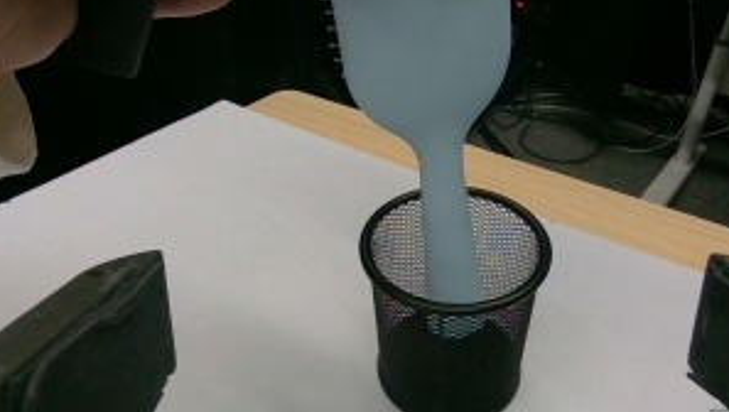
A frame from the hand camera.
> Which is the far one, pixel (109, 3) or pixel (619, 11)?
pixel (619, 11)
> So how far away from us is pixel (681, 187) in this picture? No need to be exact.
approx. 1.5 m
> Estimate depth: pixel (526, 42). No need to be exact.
approx. 2.0 m
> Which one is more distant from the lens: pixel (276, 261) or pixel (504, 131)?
pixel (504, 131)
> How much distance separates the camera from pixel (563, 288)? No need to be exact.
approx. 0.4 m
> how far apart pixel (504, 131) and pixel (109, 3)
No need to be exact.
approx. 1.8 m
